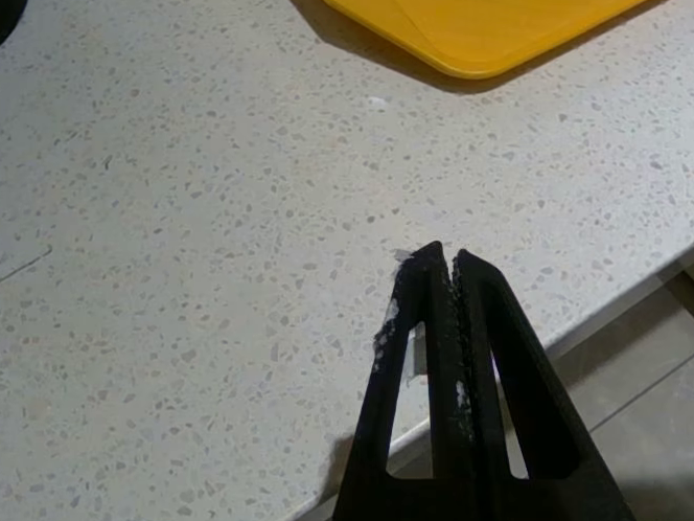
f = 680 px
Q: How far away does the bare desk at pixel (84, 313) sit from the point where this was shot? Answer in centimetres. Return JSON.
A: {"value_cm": 28.1}
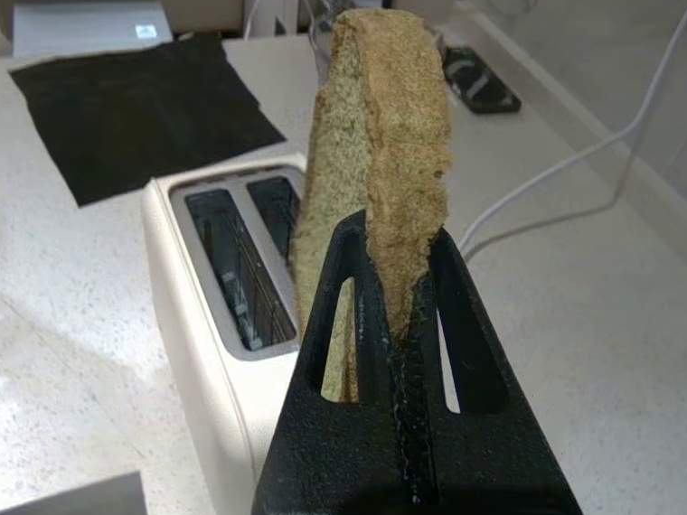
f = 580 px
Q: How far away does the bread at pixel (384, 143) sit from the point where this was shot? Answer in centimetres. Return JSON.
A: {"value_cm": 9.4}
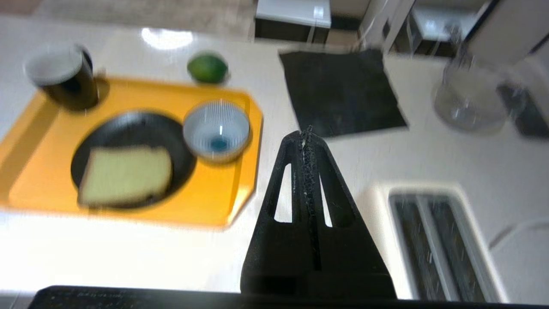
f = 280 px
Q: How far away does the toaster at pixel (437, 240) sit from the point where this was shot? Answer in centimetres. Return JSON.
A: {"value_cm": 30.7}
